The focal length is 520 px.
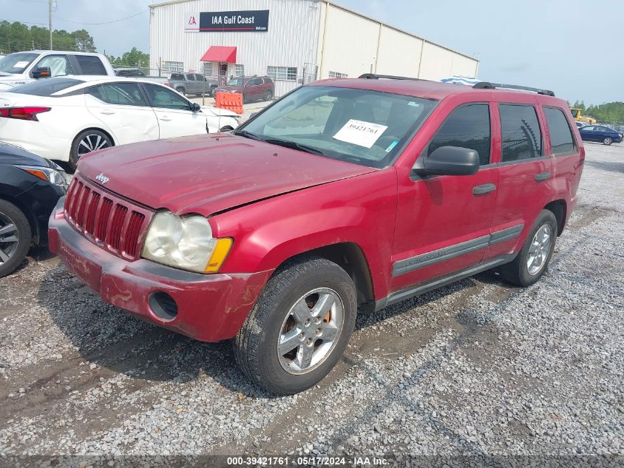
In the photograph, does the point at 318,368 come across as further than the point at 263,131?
No

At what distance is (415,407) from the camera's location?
3.05 metres

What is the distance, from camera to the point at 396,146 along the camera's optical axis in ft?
11.1

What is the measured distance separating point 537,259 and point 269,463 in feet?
12.2

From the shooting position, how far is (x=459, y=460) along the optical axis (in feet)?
8.72

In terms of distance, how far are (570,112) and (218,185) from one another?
419 cm

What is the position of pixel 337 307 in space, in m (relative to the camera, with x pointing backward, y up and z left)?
(-3.10, -0.43, -0.15)

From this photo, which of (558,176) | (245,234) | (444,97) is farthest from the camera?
(558,176)

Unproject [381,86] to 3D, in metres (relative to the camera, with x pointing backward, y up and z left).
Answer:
(-3.98, 1.13, -0.53)

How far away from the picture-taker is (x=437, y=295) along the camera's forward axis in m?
4.77

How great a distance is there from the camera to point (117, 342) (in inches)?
135

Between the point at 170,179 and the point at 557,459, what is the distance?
2.55 m

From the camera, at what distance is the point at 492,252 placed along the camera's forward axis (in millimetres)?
4329

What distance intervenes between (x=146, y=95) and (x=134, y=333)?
614 cm

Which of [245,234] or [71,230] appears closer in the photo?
[245,234]

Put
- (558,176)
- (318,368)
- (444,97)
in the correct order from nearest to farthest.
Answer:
(318,368)
(444,97)
(558,176)

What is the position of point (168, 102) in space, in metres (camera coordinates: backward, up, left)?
(-9.04, 2.28, 2.49)

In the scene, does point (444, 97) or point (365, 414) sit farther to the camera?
point (444, 97)

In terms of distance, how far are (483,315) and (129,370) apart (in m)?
2.87

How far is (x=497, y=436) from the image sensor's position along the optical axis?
2870 millimetres

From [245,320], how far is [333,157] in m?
1.24

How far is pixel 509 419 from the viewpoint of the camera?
303 centimetres

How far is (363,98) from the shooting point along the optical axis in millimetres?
3908
